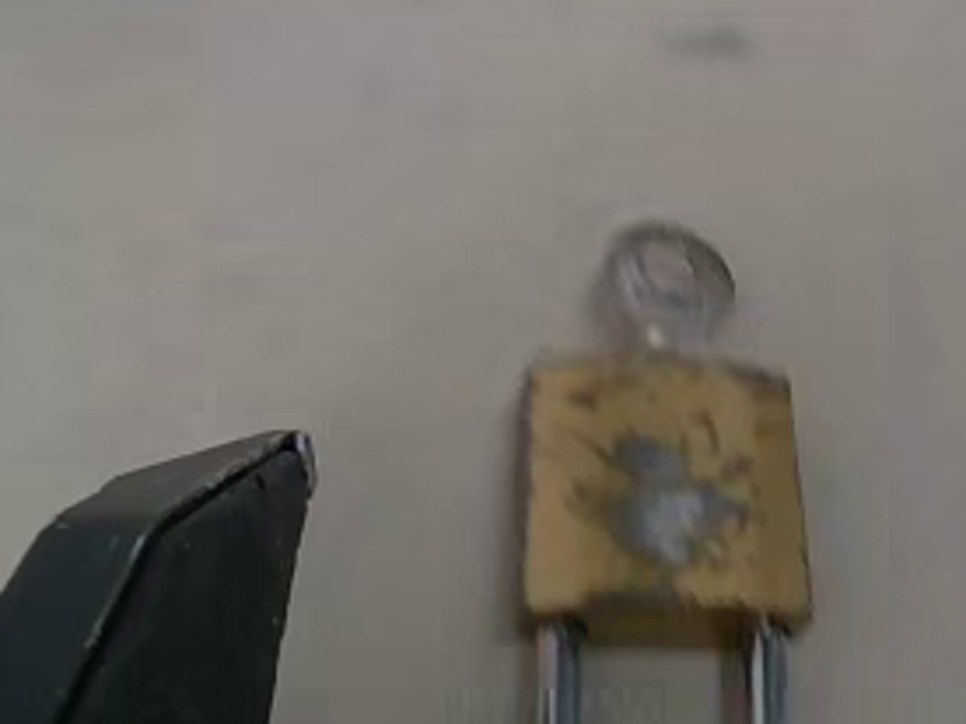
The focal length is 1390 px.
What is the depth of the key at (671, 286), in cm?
14.2
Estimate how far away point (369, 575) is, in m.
0.119
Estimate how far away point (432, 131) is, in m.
0.146
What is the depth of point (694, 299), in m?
0.139
